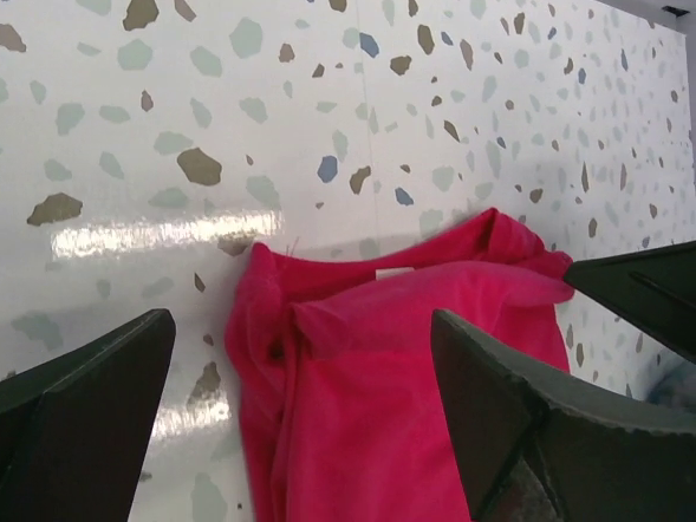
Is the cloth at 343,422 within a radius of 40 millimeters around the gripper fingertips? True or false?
false
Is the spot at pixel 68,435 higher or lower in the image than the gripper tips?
lower
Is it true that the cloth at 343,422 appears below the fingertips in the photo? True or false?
true
